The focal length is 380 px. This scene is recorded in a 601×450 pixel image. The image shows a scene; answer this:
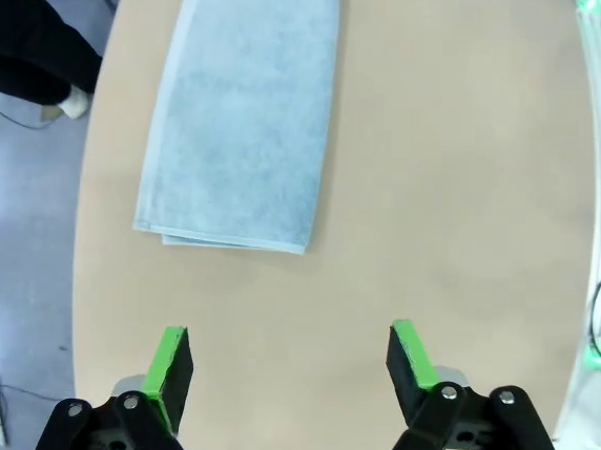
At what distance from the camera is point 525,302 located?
0.359 metres

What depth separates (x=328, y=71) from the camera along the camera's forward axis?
0.359m

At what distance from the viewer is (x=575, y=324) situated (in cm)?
35.5

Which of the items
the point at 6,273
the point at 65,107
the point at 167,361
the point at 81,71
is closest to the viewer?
the point at 167,361

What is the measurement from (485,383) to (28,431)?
1959 millimetres

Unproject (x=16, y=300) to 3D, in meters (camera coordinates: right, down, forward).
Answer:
(-1.230, 0.325, 1.304)

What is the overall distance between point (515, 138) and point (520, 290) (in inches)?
6.41

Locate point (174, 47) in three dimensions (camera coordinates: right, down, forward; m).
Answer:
(-0.137, -0.197, 0.375)

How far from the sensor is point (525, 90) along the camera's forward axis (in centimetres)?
36.2

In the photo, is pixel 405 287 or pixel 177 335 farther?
pixel 405 287

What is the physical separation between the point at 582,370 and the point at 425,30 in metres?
0.585

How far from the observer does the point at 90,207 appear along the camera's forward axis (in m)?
0.378

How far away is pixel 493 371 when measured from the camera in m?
0.358

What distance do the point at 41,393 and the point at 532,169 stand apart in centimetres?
187.4

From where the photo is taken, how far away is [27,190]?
4.278 ft

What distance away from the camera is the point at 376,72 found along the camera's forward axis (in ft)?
1.209

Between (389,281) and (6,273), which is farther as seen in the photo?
(6,273)
